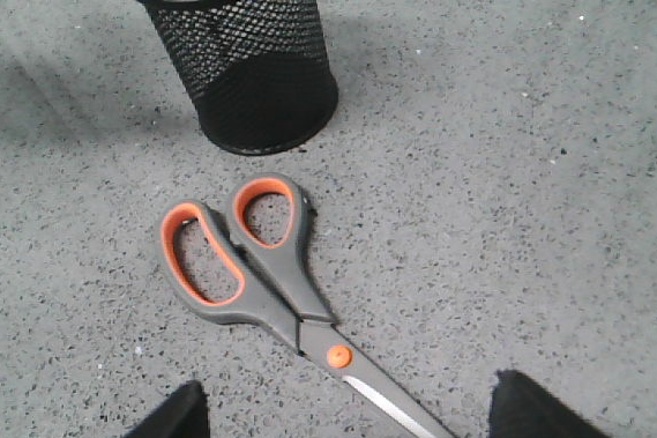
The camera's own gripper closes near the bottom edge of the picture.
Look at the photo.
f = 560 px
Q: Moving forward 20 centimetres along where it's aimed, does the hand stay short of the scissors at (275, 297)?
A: no
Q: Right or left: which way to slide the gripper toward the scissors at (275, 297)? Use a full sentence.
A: From the hand's current position, the scissors at (275, 297) is to the left.
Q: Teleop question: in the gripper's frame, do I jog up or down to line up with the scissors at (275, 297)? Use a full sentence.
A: In the gripper frame, the vertical direction toward the scissors at (275, 297) is down.
